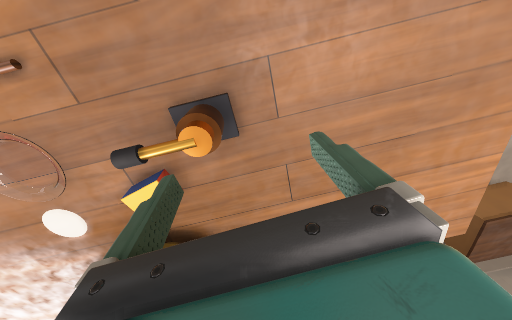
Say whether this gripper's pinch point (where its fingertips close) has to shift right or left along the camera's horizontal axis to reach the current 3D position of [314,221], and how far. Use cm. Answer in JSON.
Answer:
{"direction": "right", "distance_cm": 2.8}

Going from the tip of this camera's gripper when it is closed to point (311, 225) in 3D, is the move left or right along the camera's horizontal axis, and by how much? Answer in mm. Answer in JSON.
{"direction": "right", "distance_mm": 27}

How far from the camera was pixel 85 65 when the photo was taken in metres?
0.33

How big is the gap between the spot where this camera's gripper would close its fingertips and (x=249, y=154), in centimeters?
28.8

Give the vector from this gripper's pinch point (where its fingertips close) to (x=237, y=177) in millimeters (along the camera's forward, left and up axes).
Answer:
(314, 36, -40)

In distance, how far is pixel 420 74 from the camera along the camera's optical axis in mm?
387

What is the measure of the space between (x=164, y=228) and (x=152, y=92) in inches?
12.93

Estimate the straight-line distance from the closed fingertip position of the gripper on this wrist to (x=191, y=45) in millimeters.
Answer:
290

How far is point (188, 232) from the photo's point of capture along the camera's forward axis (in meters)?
0.54

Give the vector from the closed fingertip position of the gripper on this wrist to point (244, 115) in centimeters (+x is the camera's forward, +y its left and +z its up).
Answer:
(24.3, 1.4, 9.8)

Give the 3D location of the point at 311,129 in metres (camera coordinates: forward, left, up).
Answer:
(0.423, -0.126, 0.069)

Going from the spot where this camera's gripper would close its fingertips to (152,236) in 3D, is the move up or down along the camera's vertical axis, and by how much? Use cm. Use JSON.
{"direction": "down", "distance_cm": 3.9}

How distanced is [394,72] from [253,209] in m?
0.45

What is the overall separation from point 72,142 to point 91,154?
0.128 ft

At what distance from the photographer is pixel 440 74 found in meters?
0.39

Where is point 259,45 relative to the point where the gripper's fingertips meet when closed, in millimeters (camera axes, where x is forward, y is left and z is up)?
(186, -16, 210)

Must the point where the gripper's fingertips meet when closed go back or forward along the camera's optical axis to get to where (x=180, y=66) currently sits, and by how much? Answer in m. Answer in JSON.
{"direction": "forward", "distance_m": 0.191}

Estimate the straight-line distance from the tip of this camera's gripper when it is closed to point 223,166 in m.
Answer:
0.30

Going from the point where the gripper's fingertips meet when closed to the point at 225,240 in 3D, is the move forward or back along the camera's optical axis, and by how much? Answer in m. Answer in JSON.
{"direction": "back", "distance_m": 0.090}

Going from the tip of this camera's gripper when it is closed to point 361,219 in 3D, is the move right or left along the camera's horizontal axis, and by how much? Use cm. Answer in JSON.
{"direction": "right", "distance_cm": 4.1}
